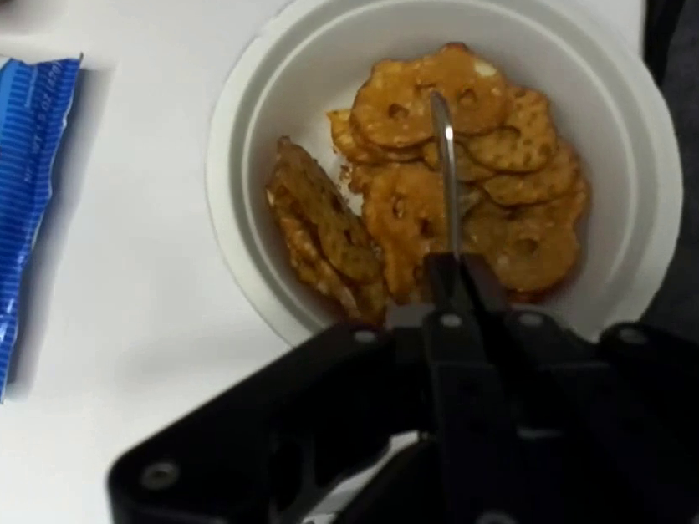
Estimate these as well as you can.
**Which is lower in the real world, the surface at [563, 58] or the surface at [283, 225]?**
the surface at [283, 225]

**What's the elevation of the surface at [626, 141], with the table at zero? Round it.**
5 cm

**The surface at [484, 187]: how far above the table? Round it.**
4 cm

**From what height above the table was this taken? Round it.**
25 cm

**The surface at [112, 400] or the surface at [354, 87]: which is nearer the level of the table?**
the surface at [112, 400]

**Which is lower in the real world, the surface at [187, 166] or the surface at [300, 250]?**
the surface at [187, 166]

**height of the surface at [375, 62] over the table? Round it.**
4 cm

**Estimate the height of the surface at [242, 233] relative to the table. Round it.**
5 cm

